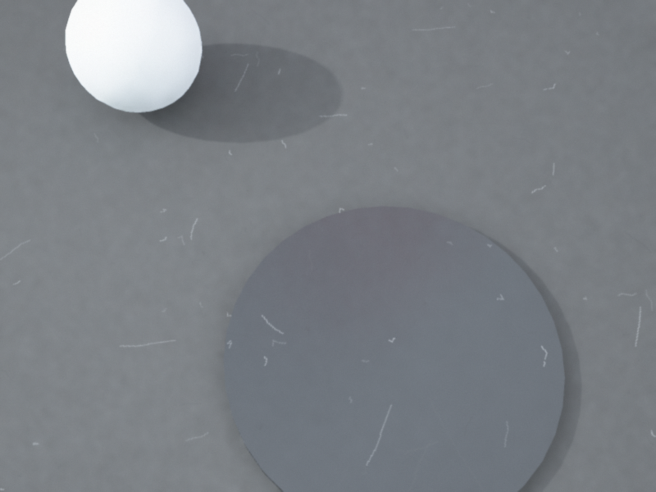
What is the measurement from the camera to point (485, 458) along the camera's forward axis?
19.2 centimetres

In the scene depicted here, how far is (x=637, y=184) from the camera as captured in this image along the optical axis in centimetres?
23.9

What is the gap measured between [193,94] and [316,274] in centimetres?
8.4

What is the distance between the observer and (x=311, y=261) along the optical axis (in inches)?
8.55

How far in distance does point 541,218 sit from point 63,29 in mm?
185

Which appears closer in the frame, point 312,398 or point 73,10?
point 312,398

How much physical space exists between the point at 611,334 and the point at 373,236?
78 mm

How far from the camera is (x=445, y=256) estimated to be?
220 millimetres

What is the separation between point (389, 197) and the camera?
0.233 m

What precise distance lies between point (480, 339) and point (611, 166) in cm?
8.3

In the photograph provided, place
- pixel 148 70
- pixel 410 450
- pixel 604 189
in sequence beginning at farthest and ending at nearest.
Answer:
pixel 604 189 → pixel 148 70 → pixel 410 450

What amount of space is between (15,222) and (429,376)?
138 millimetres

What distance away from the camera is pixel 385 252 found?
220mm

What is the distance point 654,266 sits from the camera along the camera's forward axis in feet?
0.738

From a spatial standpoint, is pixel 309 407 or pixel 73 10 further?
pixel 73 10

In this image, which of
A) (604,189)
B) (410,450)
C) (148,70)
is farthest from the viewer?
(604,189)

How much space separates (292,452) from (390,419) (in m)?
0.029

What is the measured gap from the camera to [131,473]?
19.2 centimetres

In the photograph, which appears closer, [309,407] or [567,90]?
[309,407]

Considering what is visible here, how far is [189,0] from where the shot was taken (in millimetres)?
270

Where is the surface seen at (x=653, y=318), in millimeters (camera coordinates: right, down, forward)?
(100, 22, 217)

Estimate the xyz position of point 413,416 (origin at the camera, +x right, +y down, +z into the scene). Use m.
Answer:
(0.024, 0.048, 0.197)

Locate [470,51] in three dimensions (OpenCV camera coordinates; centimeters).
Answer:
(5.3, -7.3, 26.3)
